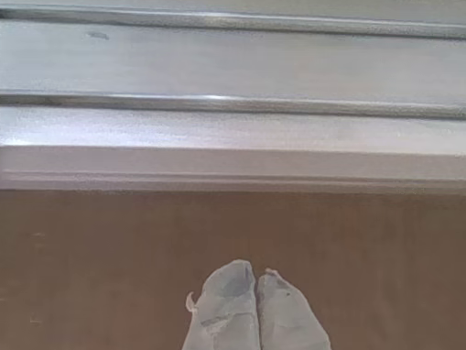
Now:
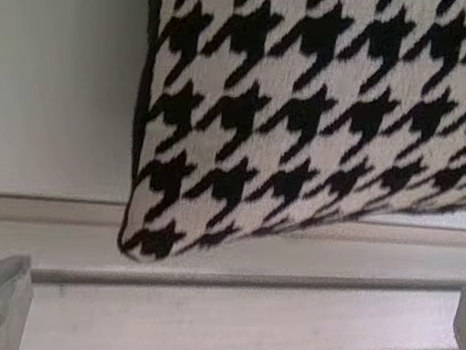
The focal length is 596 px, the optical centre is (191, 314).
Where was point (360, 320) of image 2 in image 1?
out of view
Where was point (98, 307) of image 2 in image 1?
[366, 54]
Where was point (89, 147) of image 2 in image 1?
out of view
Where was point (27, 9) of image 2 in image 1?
out of view
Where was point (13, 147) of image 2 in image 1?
out of view
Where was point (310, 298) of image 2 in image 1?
out of view
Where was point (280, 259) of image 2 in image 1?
out of view
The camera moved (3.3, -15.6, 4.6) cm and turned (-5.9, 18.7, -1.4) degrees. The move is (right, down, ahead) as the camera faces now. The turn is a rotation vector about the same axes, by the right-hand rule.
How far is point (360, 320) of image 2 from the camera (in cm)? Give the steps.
Match in image 1: out of view, so can't triangulate
Depth ≈ 30.3 cm
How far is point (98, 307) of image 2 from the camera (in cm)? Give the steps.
Match in image 1: (366, 54)
Lens distortion: small
With the camera's turn undone = (366, 54) rotated by (5.9, -18.7, 1.4) degrees = (177, -8)
Disparity in y = -8 - 307 = -315 px
Pixels from centre = -8 - 314 = -322 px
Depth = (focal length * move down - pixels from centre * move ahead) / disparity = (596 * (-15.6) - (-322) * 4.6) / (-315) = (-9297.6 - (-1481.2)) / (-315) = -7816.4 / (-315) = 24.8 cm
